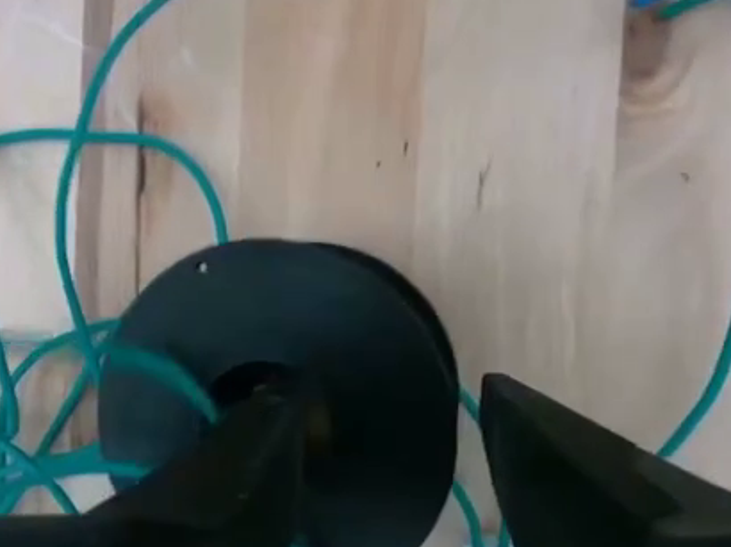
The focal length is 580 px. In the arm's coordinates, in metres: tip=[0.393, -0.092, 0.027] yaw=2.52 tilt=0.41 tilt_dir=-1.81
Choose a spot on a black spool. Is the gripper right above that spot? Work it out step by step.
Black spool: at (357, 353)
Where the gripper would land: (397, 393)
Offset right in the picture ~ -0.006 m
Offset up in the picture ~ 0.008 m
Picture right, in the arm's axes = (cos(yaw), sin(yaw)) = (cos(2.52), sin(2.52)) = (-0.813, 0.582)
Picture up, in the arm's axes = (-sin(yaw), cos(yaw)) = (-0.582, -0.813)
Move = offset right * picture right + offset up * picture up = -0.006 * (-0.813, 0.582) + 0.008 * (-0.582, -0.813) = (0.000, -0.010) m
New position = tip + move = (0.393, -0.092) + (0.000, -0.010) = (0.393, -0.102) m
Distance to move = sqrt(0.000**2 + (-0.010)**2) = 0.010 m
Lined up (within 0.02 m)? 0.010 < 0.02, so yes
